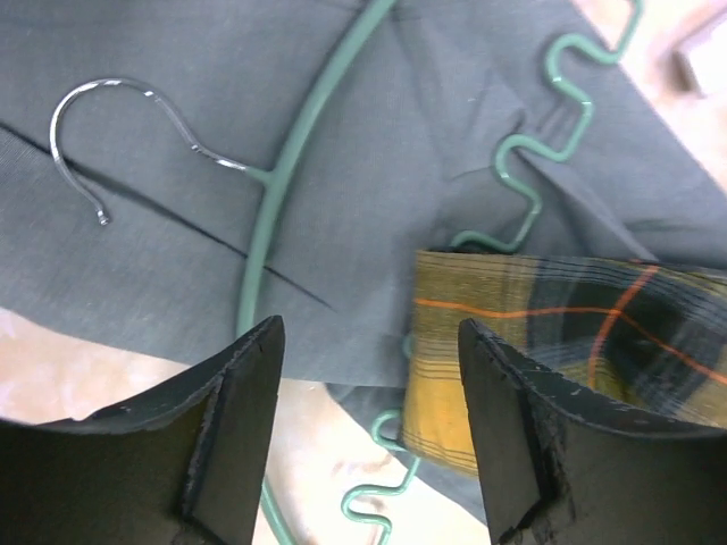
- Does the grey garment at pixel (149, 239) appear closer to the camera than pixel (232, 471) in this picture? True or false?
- false
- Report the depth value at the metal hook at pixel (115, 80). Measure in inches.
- approx. 6.0 inches
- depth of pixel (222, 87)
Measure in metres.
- approx. 0.160 metres
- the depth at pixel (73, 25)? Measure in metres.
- approx. 0.141 metres
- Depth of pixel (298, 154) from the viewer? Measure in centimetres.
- approx. 17.3 centimetres
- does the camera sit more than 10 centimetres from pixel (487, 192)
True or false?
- true
